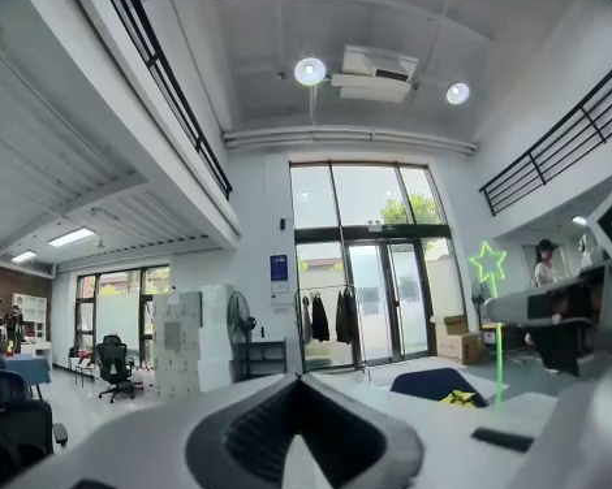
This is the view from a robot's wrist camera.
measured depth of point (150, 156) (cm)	131
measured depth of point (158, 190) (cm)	171
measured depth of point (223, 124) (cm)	365
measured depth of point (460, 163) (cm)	461
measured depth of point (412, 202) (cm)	437
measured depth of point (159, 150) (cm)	140
